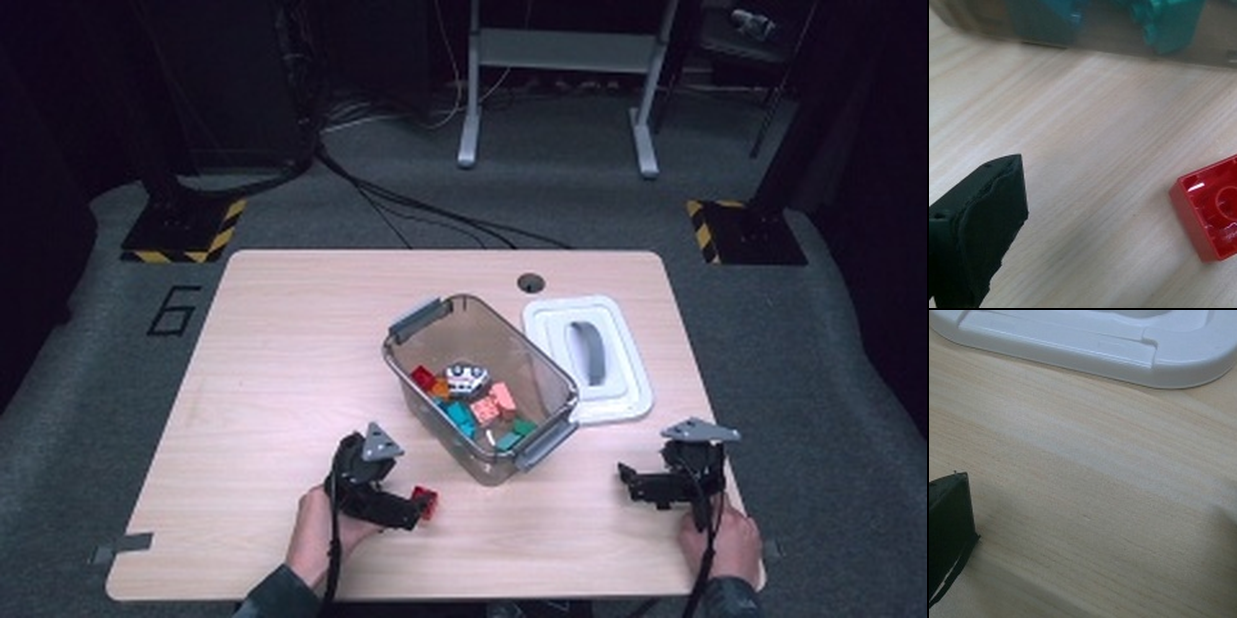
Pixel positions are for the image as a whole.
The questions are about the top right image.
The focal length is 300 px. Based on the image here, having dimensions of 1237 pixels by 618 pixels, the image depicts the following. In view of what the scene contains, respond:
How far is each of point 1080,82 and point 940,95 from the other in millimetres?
68

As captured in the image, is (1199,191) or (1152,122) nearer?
(1199,191)

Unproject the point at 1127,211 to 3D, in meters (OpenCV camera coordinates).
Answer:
(0.020, 0.025, 0.125)

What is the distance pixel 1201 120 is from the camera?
5.47 inches

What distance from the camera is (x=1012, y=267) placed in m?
0.12

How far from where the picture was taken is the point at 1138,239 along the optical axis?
12.1cm

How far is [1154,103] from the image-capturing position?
14.4 cm

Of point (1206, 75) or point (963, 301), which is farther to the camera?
point (1206, 75)

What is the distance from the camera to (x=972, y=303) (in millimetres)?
68

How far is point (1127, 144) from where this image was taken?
13.7 cm

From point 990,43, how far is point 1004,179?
4.26 inches

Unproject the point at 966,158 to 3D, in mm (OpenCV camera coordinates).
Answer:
(-52, 2, 141)

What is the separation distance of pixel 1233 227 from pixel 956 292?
0.298ft

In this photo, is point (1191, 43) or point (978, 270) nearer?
point (978, 270)

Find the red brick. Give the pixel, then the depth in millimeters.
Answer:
(1225, 204), 106 millimeters

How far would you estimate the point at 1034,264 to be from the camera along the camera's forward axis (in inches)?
4.76

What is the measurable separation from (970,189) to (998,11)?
10.2 centimetres

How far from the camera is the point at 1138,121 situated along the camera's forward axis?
0.14 metres
